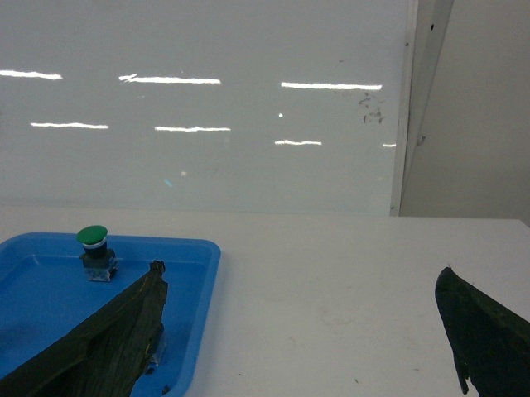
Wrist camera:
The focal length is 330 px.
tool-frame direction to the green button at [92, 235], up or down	Down.
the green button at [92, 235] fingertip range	41.3 centimeters.
